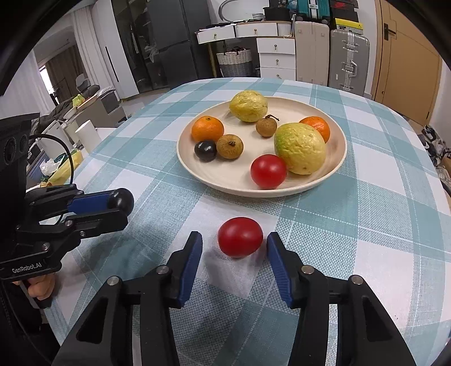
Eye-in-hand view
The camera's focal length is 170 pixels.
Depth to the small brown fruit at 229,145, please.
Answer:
18.3 centimeters.
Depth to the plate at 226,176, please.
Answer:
18.7 centimeters.
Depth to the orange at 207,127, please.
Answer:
20.2 centimeters.
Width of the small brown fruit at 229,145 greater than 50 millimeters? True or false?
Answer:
False.
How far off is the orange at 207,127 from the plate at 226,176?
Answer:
6.9 centimeters.
